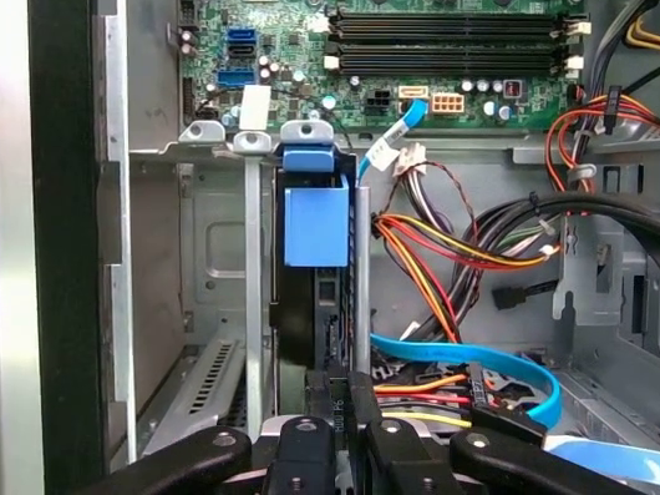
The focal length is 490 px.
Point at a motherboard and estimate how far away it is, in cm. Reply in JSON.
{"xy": [364, 5], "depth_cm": 29.5}
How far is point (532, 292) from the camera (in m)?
0.32
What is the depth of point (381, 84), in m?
0.30
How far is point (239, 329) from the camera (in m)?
0.32
